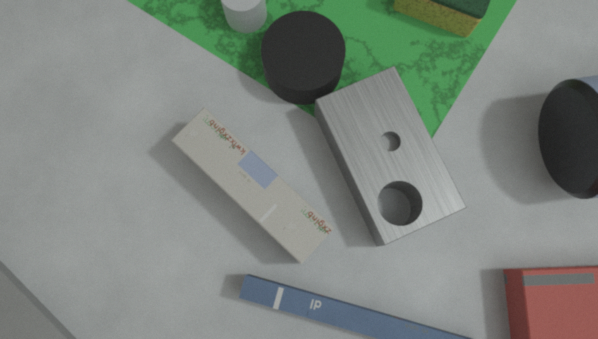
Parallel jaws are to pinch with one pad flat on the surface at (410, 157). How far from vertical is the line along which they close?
Approx. 0°
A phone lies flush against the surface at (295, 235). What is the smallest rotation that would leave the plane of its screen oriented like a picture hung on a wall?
Approx. 90°
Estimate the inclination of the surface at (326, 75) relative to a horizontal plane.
Approx. 0°
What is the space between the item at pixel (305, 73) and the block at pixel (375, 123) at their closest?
Approx. 0.7 cm
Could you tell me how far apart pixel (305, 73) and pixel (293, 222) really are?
Approx. 9.7 cm
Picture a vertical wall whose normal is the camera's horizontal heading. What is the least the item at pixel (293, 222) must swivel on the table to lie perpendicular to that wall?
Approx. 47°
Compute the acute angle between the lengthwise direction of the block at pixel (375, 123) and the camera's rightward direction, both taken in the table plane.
Approx. 66°
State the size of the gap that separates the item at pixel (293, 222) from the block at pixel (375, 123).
Approx. 2.4 cm
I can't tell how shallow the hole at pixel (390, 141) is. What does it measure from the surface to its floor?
Approx. 0.9 cm
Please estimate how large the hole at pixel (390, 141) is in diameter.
Approx. 1.3 cm
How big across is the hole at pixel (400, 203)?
Approx. 2.8 cm
